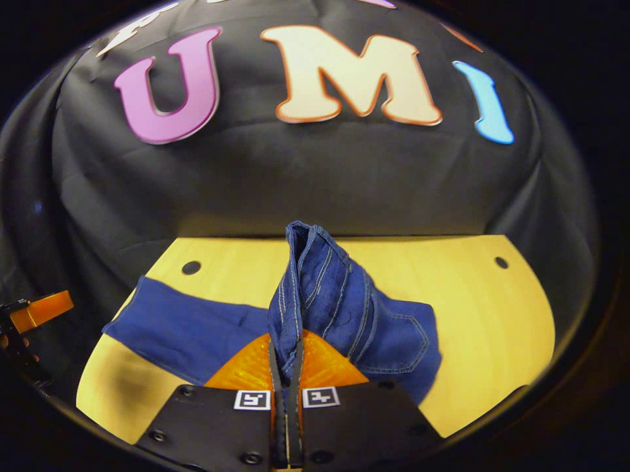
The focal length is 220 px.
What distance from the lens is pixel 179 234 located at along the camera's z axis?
39.0 cm

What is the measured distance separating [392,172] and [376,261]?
0.158 m

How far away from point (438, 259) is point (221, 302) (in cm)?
35.1

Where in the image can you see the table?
[493,314]

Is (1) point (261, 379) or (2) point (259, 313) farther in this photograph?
(2) point (259, 313)

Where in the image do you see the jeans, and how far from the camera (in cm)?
(230, 328), 20.7 cm

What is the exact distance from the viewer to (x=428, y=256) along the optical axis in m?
0.327

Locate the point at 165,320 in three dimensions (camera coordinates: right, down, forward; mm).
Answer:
(-191, 127, 200)

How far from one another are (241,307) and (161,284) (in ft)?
0.502

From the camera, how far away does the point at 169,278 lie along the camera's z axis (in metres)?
0.279

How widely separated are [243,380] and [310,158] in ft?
0.951

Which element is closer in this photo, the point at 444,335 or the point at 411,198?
the point at 444,335

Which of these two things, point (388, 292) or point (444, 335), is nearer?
point (444, 335)

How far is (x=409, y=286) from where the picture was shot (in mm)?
272

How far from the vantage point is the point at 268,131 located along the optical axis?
24.7 centimetres

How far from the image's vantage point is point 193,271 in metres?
0.300

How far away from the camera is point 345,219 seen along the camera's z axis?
354 millimetres

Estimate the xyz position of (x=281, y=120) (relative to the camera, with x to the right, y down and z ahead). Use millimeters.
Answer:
(-37, -173, 235)

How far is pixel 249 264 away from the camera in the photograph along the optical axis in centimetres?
31.8
